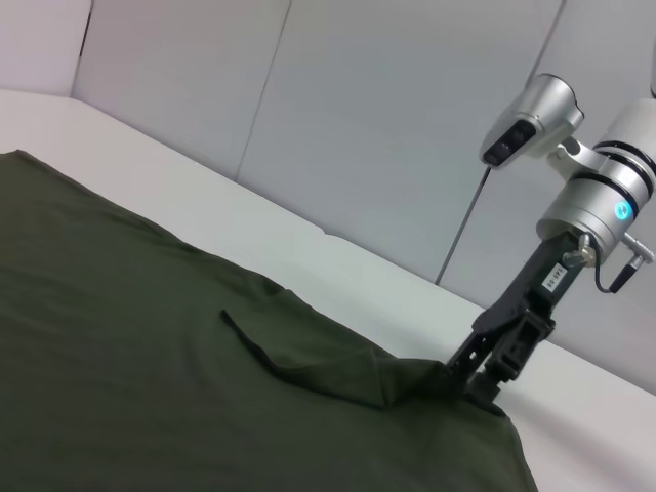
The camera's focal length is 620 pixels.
Along the camera's viewing axis, point (294, 339) is 22.3 inches out.
Along the camera's viewing axis, point (181, 172) is 37.6 inches out.
Along the camera's viewing axis, point (52, 344) is 17.0 inches out.
Along the camera's viewing axis, point (121, 388) is 16.3 inches out.
Along the camera's viewing axis, point (563, 425) is 24.0 inches out.
